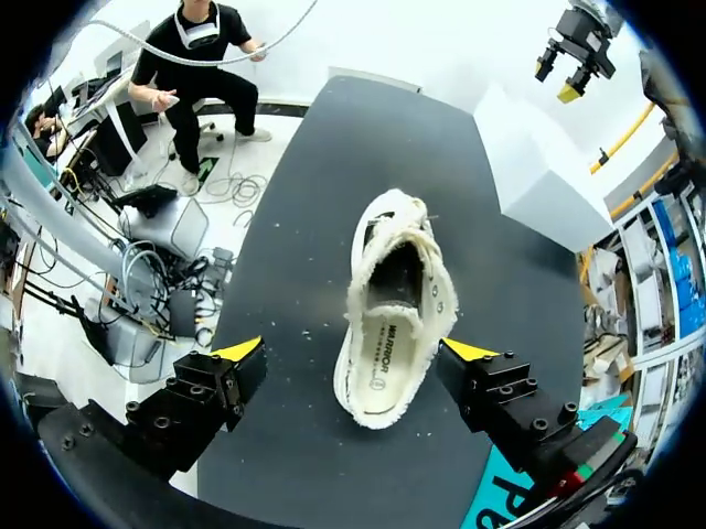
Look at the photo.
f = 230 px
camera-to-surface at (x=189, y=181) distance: 114 cm
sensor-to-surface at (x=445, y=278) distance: 18 cm
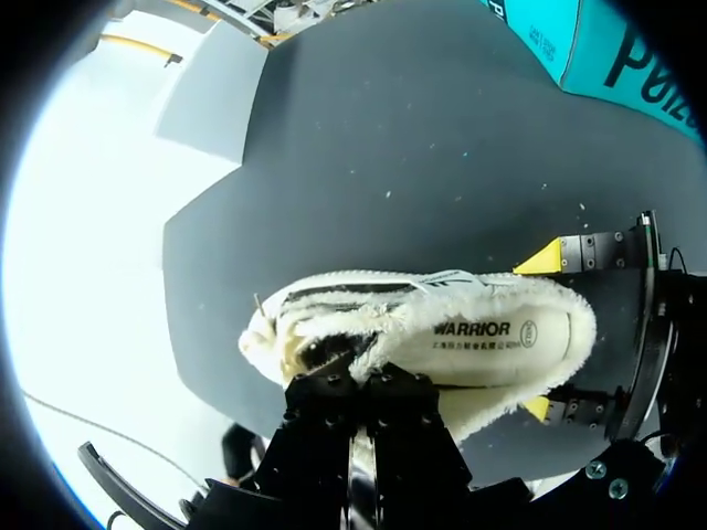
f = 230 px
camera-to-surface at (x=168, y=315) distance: 41 cm
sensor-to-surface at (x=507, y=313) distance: 13 cm
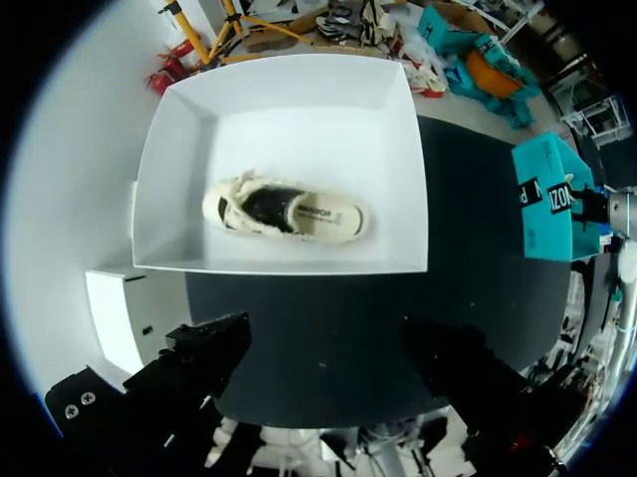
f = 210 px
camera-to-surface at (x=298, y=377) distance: 35 cm
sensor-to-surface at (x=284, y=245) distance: 34 cm
